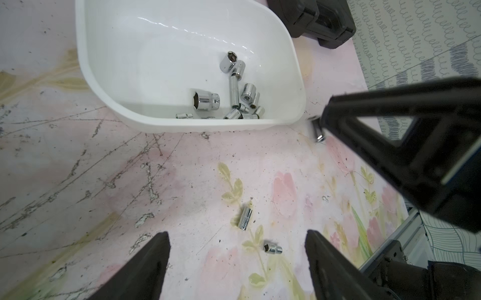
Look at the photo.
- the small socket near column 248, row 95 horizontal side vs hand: right
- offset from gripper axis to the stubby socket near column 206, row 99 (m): left 0.040, up 0.041
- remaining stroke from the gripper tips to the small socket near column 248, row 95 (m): 0.198
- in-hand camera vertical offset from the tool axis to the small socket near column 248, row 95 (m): up 0.037
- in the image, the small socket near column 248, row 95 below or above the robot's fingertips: above
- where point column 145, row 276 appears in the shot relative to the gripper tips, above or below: below
